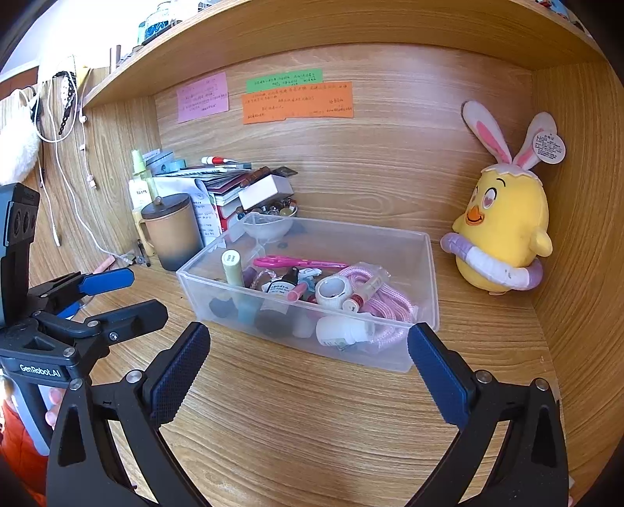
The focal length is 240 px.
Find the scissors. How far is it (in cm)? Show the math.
Location: (272, 261)
Opposite edges: (253, 261), (340, 262)
Size in pixels = sqrt((340 - 253)^2 + (262 - 261)^2) = 87 px
Real size ≈ 12.4 cm
Depth = focal length * real size / size in pixels = 240 * 12.4 / 87 = 34.2 cm
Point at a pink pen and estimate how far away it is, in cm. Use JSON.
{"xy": [302, 289], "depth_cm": 25.6}
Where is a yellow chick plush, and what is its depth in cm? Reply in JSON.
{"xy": [497, 240], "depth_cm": 21.8}
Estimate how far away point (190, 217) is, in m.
0.359
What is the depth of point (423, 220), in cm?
39.1
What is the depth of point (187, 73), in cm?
31.5
